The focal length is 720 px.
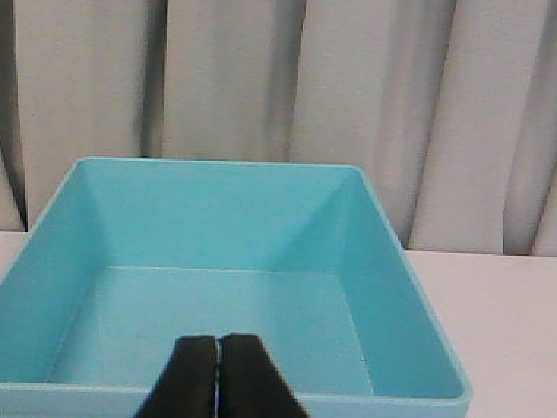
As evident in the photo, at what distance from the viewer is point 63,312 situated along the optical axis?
0.520m

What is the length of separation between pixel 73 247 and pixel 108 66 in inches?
6.20

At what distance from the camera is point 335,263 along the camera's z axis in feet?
2.074

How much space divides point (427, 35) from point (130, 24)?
0.814ft

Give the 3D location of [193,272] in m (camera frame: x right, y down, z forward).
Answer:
(-0.074, 0.056, 0.626)

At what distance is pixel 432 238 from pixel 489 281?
64 millimetres

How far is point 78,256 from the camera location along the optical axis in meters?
0.561

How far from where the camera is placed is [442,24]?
619 millimetres

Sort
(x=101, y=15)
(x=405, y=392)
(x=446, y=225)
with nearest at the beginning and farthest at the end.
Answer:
(x=405, y=392) < (x=101, y=15) < (x=446, y=225)

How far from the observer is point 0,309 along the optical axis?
391 millimetres

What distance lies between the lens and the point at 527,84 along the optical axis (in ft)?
2.025

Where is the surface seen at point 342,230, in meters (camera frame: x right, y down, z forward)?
(0.054, 0.018, 0.616)

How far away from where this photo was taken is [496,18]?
0.590 meters

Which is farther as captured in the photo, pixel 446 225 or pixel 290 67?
pixel 446 225

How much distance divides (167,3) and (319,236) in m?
0.234

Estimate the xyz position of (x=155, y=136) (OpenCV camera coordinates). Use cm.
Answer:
(-11.2, -6.6, 65.2)

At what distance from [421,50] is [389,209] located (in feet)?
0.494

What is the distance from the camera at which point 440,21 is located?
617 millimetres

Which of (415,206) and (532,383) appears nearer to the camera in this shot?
(532,383)

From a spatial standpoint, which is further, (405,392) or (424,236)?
(424,236)

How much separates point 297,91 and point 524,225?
0.262 metres

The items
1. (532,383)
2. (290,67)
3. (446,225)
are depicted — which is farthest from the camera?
(446,225)

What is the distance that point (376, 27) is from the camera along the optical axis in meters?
0.589
